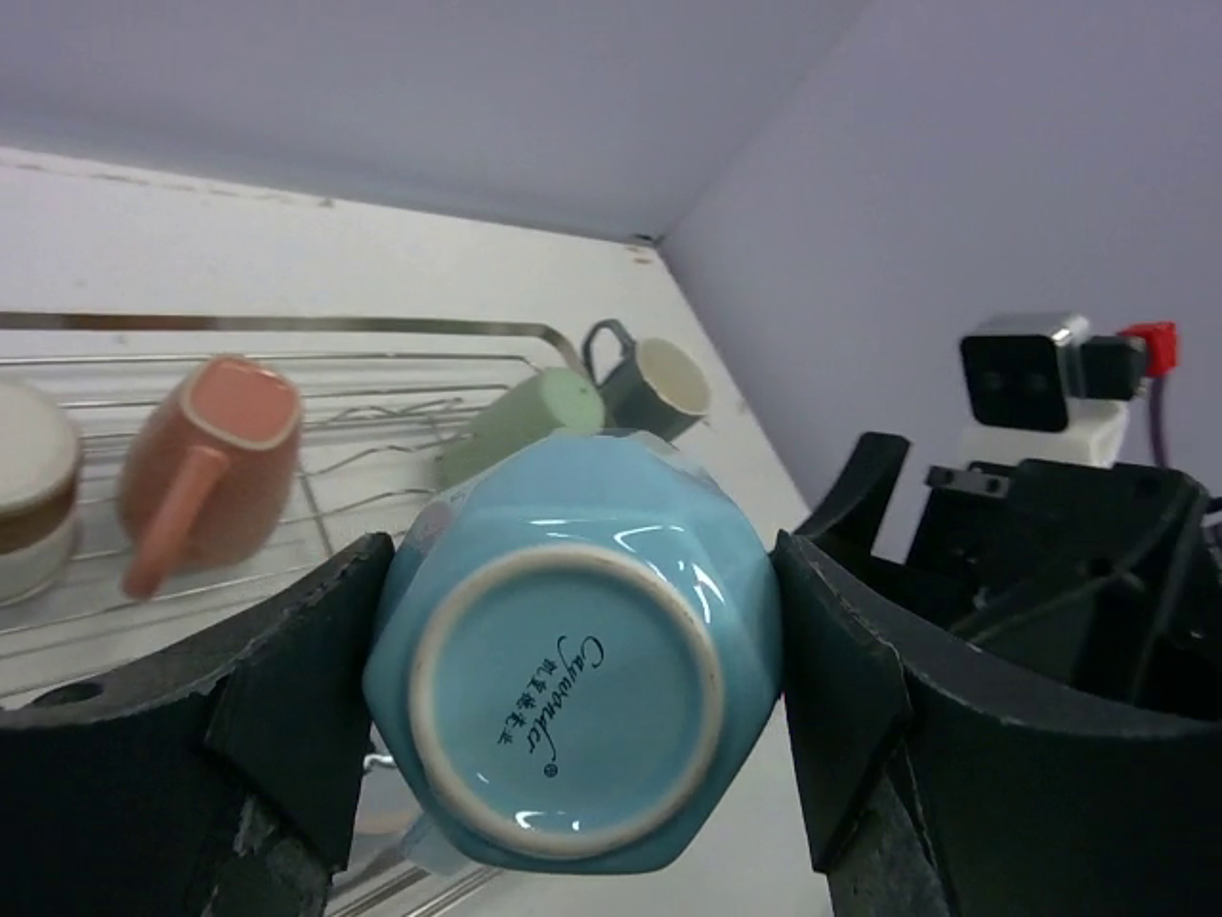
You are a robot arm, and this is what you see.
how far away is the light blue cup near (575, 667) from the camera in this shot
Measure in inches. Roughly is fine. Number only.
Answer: 4
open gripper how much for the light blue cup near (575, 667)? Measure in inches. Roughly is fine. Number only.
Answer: 3
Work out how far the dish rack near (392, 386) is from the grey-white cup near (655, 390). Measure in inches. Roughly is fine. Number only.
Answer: 8
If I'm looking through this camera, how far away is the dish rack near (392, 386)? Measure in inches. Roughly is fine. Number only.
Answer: 23
